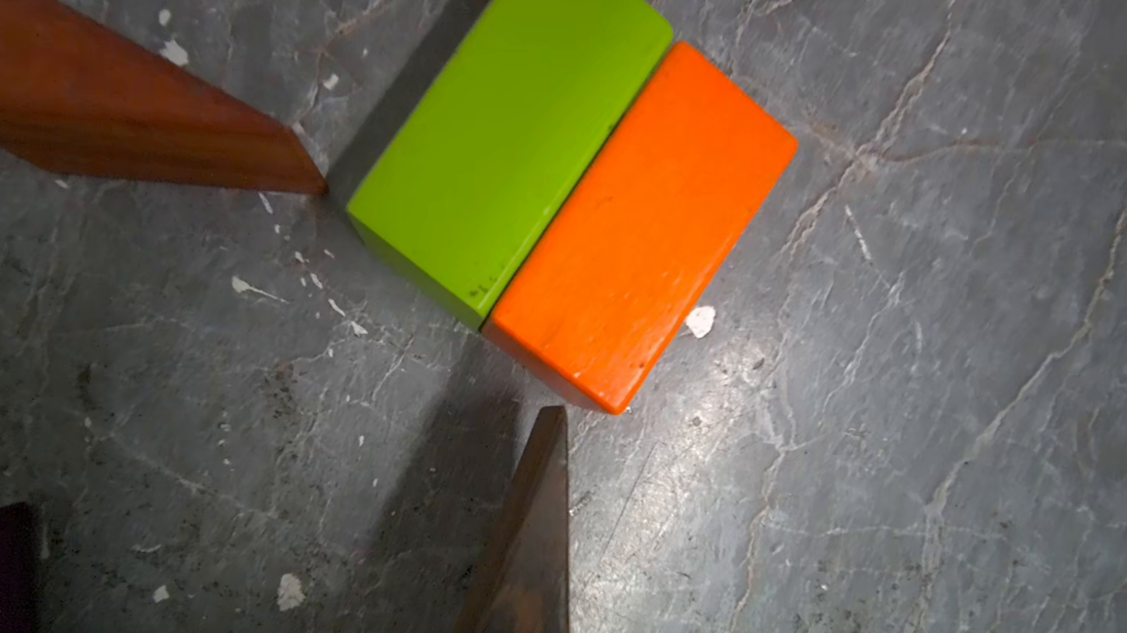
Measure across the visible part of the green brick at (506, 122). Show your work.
Physical size ≈ 2.8 cm
Opposite edges: (438, 76), (582, 174)
Apparent size = √((582 - 438)² + (174 - 76)²) = 174 px
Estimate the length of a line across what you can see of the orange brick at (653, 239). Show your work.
Physical size ≈ 2.9 cm
Opposite edges: (576, 187), (710, 278)
Apparent size = √((710 - 576)² + (278 - 187)²) = 162 px
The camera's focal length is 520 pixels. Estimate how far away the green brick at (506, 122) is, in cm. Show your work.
Depth = focal length × physical size / apparent size = 520 × 2.8 / 174 = 8.4 cm
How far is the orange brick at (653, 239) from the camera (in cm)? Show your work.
Depth = focal length × physical size / apparent size = 520 × 2.9 / 162 = 9.3 cm
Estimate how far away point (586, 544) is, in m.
0.122
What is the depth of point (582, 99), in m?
0.090
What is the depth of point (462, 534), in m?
0.119
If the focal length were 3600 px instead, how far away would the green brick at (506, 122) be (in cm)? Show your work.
Depth = focal length × physical size / apparent size = 3600 × 2.8 / 174 = 57.9 cm
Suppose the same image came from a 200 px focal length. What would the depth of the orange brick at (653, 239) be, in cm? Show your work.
Depth = focal length × physical size / apparent size = 200 × 2.9 / 162 = 3.6 cm
